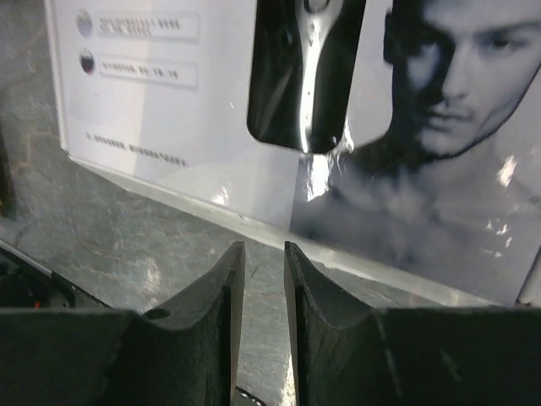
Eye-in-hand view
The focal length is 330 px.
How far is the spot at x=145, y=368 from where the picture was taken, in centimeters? 4.3 centimeters
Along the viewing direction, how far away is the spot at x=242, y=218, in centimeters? 16.7 centimeters
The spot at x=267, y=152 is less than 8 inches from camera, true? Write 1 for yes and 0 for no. 1
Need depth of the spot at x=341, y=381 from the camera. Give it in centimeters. 5.7 centimeters
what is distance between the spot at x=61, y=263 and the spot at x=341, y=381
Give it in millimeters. 448 millimeters
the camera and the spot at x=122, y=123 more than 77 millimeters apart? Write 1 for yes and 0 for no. 1
